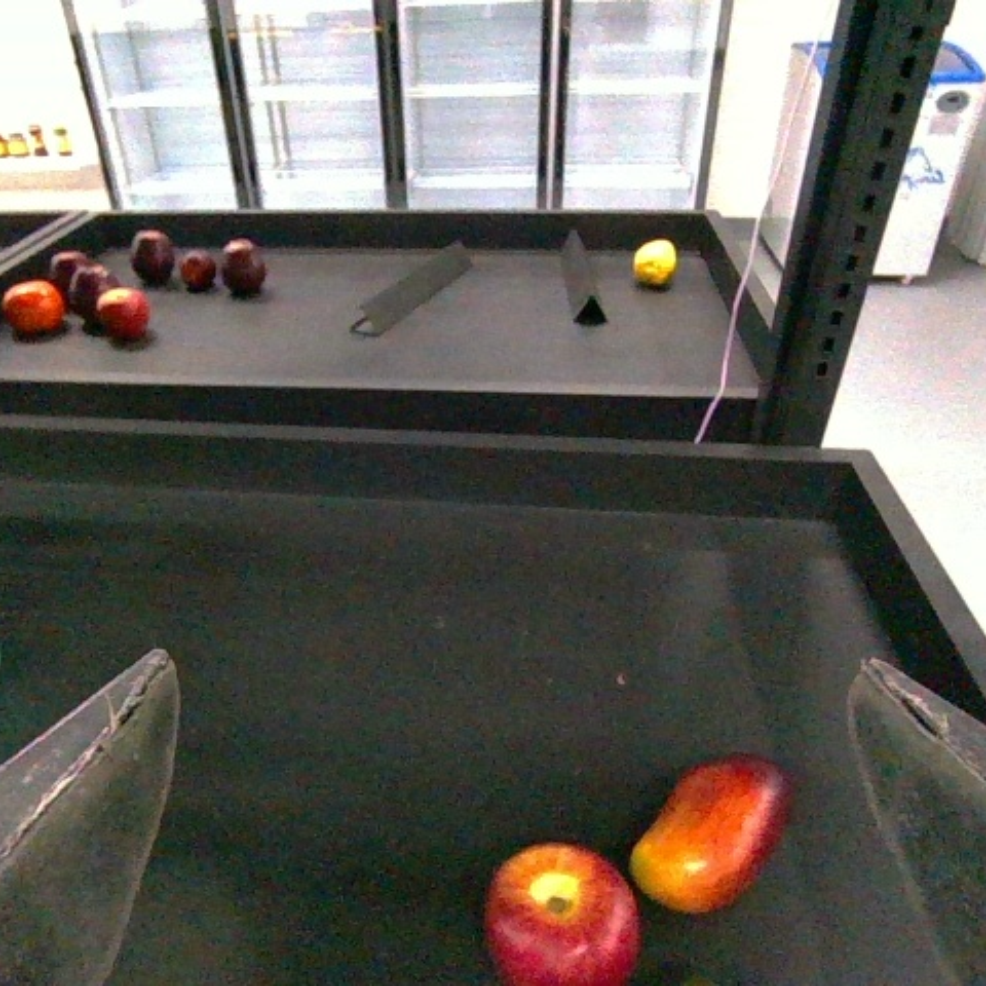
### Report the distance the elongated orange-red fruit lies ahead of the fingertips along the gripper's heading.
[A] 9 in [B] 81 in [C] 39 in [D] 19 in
[A]

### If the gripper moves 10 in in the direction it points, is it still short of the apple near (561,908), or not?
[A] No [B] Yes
[A]

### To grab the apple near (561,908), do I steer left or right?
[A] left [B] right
[B]

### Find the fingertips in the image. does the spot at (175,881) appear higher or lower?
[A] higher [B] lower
[B]

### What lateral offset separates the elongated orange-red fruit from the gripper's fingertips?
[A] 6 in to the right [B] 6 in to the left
[A]

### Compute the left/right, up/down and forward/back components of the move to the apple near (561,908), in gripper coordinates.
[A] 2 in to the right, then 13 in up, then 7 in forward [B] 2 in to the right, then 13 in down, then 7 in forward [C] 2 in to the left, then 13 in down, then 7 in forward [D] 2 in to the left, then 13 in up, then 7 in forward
[B]

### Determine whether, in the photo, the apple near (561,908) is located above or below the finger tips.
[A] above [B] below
[B]

